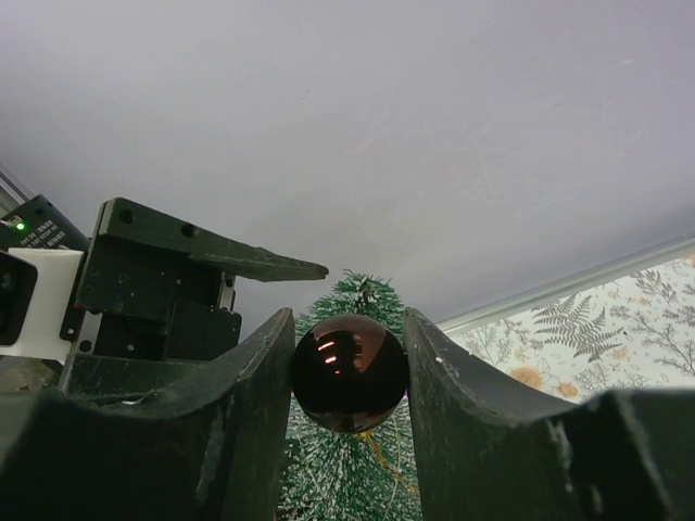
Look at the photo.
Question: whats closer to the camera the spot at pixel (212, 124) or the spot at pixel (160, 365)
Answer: The spot at pixel (160, 365).

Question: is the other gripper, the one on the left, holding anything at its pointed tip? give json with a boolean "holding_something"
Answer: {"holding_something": false}

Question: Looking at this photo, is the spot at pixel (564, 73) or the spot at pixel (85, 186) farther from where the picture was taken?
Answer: The spot at pixel (85, 186).

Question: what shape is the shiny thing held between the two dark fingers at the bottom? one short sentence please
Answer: it's round, like a ball.

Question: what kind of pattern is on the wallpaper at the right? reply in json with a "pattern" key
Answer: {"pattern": "fern leaves, sprigs and orange flowers on a pale background"}

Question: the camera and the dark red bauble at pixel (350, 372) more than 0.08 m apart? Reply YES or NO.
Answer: YES.

